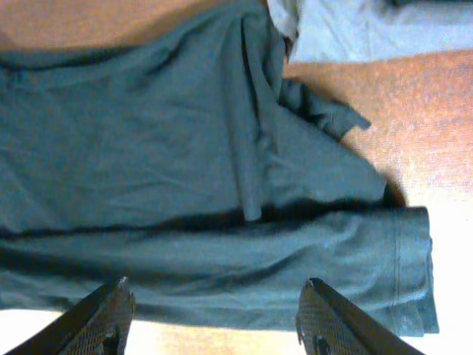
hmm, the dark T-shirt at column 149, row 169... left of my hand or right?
left
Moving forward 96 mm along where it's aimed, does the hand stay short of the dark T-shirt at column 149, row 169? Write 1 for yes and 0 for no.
1
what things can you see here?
dark garment, pale grey cloth, wooden surface, gripper fingers
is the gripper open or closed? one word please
open
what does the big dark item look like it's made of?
soft fabric
